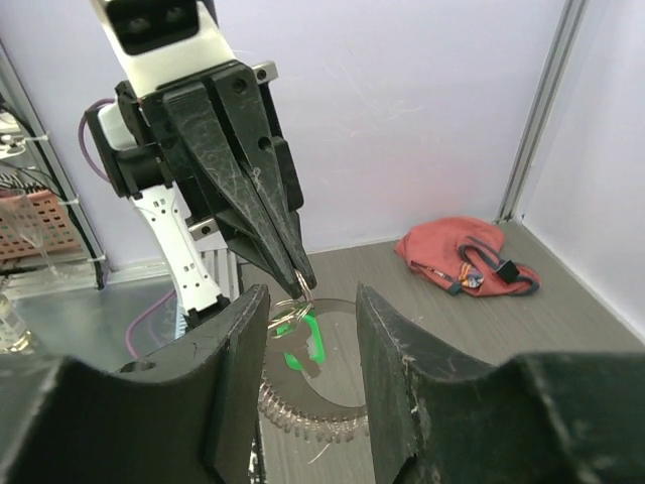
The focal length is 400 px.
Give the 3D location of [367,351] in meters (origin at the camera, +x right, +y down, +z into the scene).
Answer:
(0.015, 0.030, 0.114)

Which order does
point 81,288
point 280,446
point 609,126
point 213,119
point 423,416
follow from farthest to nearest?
point 81,288 > point 609,126 > point 280,446 > point 213,119 > point 423,416

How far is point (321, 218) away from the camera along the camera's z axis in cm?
94.5

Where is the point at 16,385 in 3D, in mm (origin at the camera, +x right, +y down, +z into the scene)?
(-25, 12, 33)

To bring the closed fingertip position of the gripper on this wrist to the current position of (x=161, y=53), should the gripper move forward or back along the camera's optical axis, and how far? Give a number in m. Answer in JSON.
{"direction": "forward", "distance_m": 0.052}

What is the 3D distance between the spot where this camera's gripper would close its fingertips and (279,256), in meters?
0.06

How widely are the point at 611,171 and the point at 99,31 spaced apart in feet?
3.05

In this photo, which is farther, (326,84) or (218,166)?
(326,84)

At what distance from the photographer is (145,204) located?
1.820 feet

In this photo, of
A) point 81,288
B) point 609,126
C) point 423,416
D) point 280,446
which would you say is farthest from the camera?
point 81,288

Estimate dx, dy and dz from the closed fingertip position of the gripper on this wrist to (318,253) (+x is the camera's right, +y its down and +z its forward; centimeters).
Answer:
(0.7, -0.1, 77.7)

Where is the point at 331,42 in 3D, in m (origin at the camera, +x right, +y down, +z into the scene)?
(0.025, -0.369, 0.713)

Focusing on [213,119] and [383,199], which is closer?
[213,119]

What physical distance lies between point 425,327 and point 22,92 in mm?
798

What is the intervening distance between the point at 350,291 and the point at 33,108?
25.85 inches

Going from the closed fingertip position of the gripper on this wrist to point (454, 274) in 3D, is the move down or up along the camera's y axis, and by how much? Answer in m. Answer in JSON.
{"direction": "down", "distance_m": 0.040}

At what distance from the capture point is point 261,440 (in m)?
0.59

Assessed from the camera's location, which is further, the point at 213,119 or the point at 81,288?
the point at 81,288

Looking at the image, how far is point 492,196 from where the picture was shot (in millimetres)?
1016

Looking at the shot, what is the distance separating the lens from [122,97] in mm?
331

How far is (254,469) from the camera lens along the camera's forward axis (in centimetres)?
56.2

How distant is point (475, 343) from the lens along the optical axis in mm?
718

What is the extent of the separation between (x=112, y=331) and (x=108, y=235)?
0.21 m

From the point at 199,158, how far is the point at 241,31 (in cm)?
57.4

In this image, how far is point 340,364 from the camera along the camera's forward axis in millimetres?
693

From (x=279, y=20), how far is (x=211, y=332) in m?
0.71

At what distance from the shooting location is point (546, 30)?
2.559 feet
